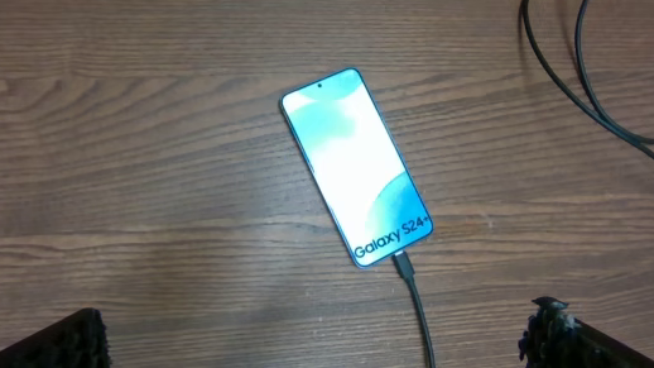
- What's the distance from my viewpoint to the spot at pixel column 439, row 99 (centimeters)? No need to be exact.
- 38 cm.
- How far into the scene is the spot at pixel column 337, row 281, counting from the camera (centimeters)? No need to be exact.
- 34 cm.
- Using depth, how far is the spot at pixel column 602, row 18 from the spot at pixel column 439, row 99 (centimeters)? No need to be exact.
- 20 cm.
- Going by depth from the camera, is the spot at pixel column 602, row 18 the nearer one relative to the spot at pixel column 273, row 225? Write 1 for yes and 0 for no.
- 0
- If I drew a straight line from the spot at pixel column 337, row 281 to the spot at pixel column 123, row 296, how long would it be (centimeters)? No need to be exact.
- 17 cm.
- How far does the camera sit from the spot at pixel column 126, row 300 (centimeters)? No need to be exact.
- 30 cm.
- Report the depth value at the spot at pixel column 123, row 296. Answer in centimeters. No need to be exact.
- 30 cm.
